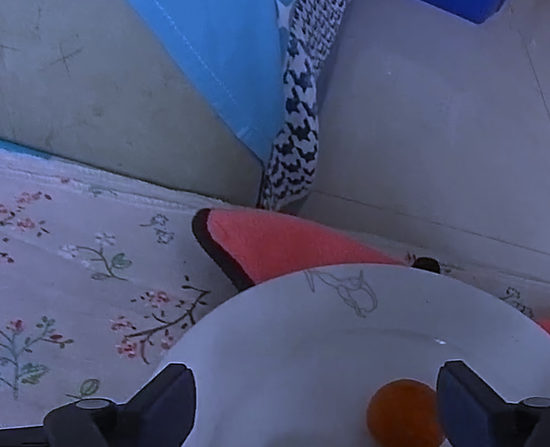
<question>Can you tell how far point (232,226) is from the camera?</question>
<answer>11.4 in</answer>
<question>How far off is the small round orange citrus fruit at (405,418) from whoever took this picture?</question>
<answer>8.8 in</answer>
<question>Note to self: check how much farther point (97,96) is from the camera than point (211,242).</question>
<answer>2.1 in</answer>
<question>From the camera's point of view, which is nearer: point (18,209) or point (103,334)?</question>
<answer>Point (103,334)</answer>
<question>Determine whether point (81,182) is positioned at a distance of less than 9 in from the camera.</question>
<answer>No</answer>
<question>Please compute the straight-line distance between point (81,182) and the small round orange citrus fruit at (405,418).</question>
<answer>8.8 in</answer>
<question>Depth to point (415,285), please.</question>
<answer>10.8 in</answer>
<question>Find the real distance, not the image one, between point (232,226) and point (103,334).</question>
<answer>3.1 in</answer>
